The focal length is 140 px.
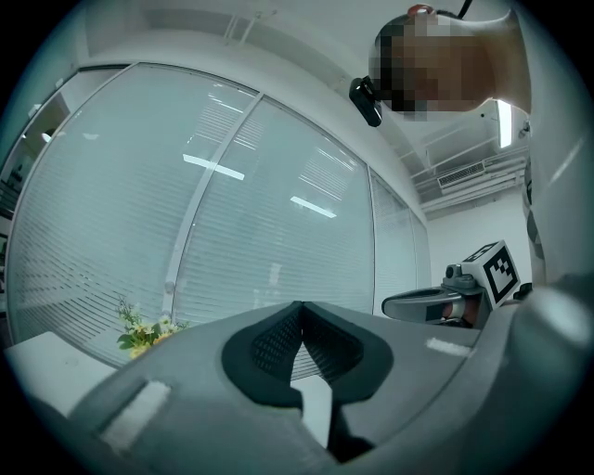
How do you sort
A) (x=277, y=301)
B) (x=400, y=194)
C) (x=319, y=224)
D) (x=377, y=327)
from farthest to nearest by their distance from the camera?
(x=400, y=194) > (x=319, y=224) > (x=277, y=301) > (x=377, y=327)

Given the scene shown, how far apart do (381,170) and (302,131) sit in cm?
112.0

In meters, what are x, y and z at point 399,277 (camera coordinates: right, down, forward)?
(0.950, 0.393, 1.124)

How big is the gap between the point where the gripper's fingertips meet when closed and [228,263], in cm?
43.2

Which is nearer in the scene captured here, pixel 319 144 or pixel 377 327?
pixel 377 327

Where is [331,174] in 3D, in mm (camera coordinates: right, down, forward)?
(215, -400, 854)

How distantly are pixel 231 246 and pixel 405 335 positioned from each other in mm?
515

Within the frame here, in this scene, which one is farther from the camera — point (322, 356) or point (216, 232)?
point (216, 232)

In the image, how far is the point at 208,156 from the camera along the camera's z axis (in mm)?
473

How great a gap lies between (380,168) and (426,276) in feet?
6.183

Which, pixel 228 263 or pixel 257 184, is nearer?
pixel 228 263

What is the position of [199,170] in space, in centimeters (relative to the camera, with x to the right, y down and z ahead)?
(-38.7, -25.7, 44.7)

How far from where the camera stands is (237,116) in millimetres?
572

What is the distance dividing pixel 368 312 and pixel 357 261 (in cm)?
36.0

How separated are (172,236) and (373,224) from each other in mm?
1185

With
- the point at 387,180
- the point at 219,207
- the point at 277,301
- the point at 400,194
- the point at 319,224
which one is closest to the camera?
the point at 219,207

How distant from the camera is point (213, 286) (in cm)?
41.6

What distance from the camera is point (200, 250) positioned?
1.358 feet

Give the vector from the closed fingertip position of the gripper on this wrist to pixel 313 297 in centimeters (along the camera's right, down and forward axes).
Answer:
(5.9, 22.7, 49.9)

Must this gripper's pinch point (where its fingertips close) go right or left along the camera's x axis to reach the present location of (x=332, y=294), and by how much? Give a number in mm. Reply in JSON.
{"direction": "right", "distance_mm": 165}

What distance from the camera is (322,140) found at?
2.942 feet

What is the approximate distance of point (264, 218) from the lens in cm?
56.2

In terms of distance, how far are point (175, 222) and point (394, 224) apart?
5.445ft

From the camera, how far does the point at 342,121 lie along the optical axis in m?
1.193

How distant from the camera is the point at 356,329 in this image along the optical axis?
0.066 meters

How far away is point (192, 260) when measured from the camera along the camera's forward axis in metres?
0.395

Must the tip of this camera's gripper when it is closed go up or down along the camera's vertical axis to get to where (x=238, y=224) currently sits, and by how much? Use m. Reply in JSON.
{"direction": "up", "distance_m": 0.099}
